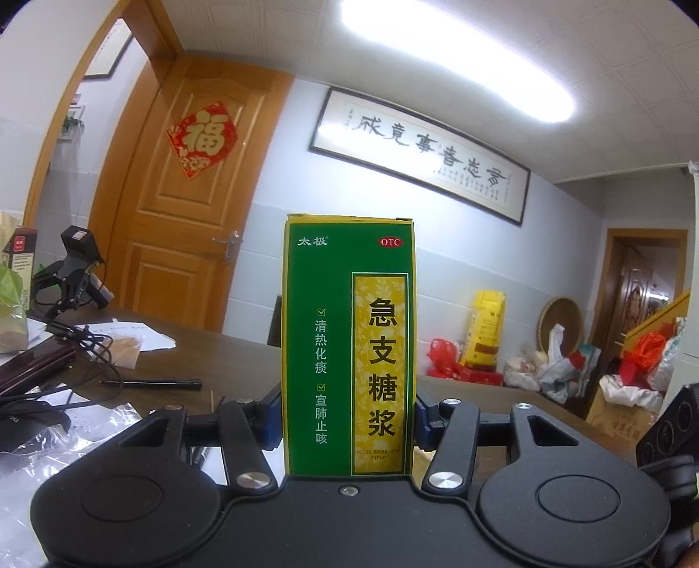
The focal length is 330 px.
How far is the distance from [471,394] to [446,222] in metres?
1.58

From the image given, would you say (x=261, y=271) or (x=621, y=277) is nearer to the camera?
(x=261, y=271)

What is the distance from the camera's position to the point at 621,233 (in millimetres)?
2015

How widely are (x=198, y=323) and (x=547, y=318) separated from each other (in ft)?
7.97

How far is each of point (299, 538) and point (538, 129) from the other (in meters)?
2.18

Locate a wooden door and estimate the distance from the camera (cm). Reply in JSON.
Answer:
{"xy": [174, 227], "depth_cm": 158.6}

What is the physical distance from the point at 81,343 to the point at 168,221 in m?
1.47

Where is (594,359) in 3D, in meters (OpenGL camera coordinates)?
(2.003, -0.432, -2.141)

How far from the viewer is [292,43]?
132.3 cm

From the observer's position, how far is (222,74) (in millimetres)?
1476

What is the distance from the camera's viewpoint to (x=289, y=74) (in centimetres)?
158.2

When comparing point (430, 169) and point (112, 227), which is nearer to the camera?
point (112, 227)

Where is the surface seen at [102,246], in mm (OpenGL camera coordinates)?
(-1463, 357, -1490)

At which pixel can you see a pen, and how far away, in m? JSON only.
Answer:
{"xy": [150, 384], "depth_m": 0.331}

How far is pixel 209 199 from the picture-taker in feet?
5.28

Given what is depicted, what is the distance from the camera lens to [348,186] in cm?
187.8

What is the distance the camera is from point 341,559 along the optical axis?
0.140 ft

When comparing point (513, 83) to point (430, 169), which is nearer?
point (513, 83)

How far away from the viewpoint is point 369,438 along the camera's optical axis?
11.6cm
